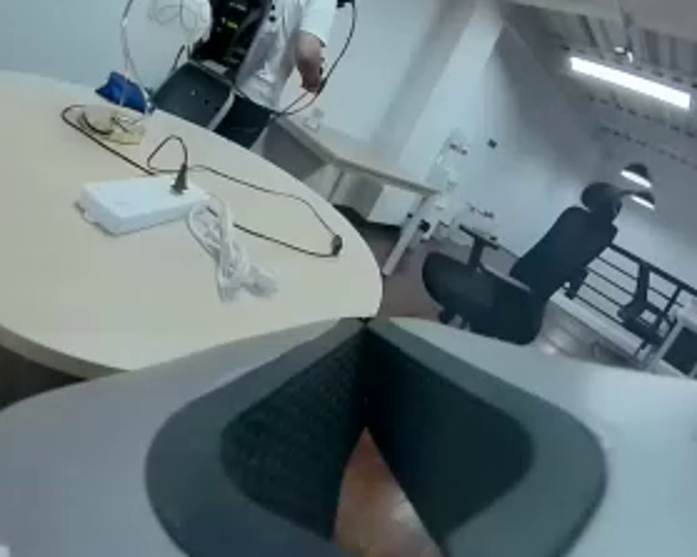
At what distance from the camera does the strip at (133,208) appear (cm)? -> About 46.3 cm.
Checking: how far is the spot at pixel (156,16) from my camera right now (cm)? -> About 54.1 cm.
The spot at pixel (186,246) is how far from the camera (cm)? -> About 51.9 cm.
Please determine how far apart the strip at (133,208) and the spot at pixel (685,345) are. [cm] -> About 372.0 cm.
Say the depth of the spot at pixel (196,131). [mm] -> About 998 mm.
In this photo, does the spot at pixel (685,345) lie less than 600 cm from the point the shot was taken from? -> Yep.
